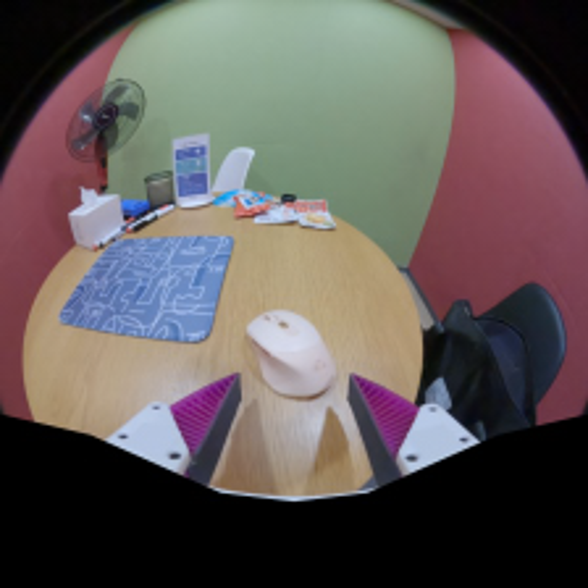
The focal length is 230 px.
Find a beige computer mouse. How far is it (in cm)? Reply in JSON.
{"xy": [295, 360], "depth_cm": 20.4}
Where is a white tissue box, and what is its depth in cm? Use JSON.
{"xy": [106, 213], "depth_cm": 37.2}
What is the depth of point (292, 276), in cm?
35.7
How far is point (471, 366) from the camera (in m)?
0.306
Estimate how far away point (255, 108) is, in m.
0.938
